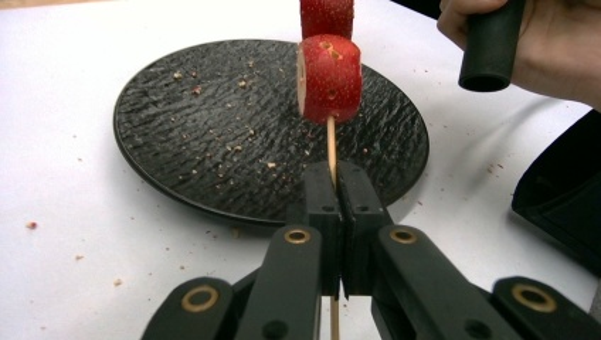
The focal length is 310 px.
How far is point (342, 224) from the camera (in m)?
0.080
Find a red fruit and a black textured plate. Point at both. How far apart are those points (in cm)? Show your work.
Red fruit: at (326, 14), depth ≈ 10.4 cm
Black textured plate: at (217, 140), depth ≈ 19.7 cm
Gap in the image plane ≈ 7.1 cm
Depth gap = 19.7 − 10.4 = 9.3 cm
Distance = √(gap in the image plane² + depth gap²) = √(7.1² + 9.3²) = 11.7 cm
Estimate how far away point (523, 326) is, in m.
0.050
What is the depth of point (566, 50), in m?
0.145
